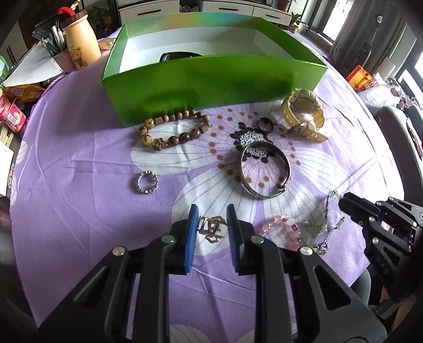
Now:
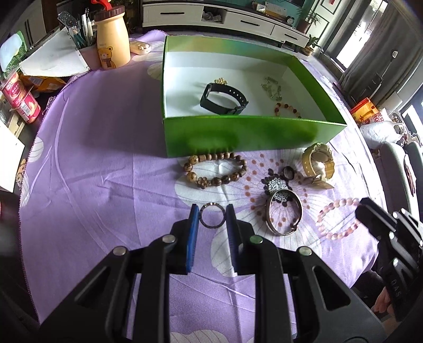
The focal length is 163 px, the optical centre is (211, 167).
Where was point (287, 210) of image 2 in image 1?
[269, 167]
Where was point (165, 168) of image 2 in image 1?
[123, 137]
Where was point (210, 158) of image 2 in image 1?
[167, 120]
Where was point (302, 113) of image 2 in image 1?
hidden
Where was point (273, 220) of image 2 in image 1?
[251, 180]
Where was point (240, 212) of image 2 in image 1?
[204, 173]
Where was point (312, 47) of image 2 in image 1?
[297, 24]
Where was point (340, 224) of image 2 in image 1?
[345, 183]
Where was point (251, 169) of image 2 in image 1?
[216, 124]
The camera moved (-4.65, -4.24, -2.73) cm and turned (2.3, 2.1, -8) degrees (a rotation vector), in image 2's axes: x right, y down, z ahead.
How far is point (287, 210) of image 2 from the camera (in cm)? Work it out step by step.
In image 1: (269, 167)
Lens distortion: too large to triangulate
Depth by eye ≈ 19.3 cm
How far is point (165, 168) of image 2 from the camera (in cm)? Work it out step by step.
In image 1: (123, 137)
Lens distortion: too large to triangulate
Depth by eye ≈ 18.6 cm
